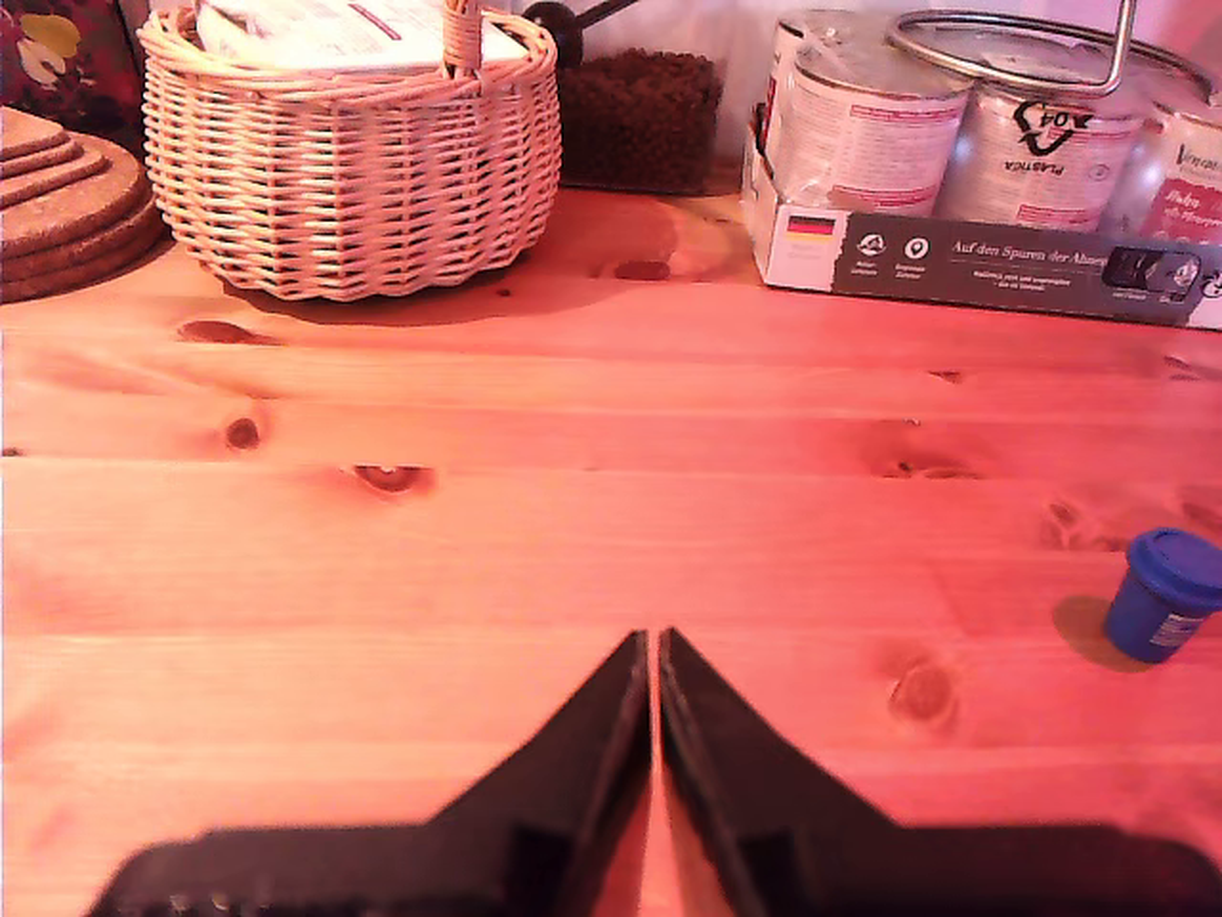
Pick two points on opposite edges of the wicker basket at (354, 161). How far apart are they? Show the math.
Real size ~ 19.4 cm
Edges: (148, 163), (560, 143)
Size in the image = sqrt((560 - 148)**2 + (163 - 143)**2) = 412 px
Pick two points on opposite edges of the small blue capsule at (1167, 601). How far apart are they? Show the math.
Real size ~ 4.8 cm
Edges: (1148, 661), (1189, 534)
Size in the image = sqrt((1189 - 1148)**2 + (661 - 534)**2) = 133 px
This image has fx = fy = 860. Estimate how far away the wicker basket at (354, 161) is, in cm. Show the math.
Distance = focal length * real size / size in the image = 860 * 19.4 / 412 = 40.5 cm
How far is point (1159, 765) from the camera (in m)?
0.275
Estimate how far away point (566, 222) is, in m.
0.511
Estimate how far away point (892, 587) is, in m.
0.319
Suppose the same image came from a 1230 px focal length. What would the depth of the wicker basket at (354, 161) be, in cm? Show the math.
Distance = focal length * real size / size in the image = 1230 * 19.4 / 412 = 57.9 cm
